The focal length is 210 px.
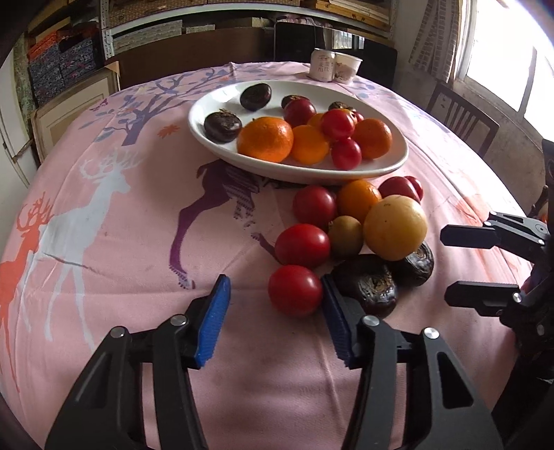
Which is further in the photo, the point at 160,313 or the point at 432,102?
the point at 432,102

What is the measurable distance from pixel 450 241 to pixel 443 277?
0.099 feet

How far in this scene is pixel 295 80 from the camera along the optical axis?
0.419 m

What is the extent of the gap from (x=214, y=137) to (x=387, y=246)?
0.182m

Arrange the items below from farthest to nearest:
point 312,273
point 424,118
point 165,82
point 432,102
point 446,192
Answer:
1. point 432,102
2. point 165,82
3. point 424,118
4. point 446,192
5. point 312,273

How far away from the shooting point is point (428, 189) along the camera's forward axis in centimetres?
20.1

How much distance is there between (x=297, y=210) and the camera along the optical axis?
14.5 cm

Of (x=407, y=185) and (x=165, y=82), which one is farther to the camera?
(x=165, y=82)

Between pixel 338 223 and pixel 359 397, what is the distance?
0.343 feet

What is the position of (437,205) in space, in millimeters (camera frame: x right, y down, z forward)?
(182, -26, 185)

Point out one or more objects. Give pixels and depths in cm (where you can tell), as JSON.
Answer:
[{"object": "wooden chair", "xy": [461, 119]}, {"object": "yellow melon", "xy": [395, 227], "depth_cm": 10.7}, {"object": "drink can", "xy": [322, 64], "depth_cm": 40.7}, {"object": "paper cup", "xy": [347, 68], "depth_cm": 41.0}, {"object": "white plate", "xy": [218, 147], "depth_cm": 15.1}]

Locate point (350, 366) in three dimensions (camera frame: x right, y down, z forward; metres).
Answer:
(0.028, 0.050, 0.062)

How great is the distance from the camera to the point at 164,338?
0.063 m

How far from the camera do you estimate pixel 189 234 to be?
147 millimetres

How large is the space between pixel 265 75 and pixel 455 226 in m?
0.517

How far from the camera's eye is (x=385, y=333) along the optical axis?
65 mm

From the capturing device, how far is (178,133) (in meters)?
0.229

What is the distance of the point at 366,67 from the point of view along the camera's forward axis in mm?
1044
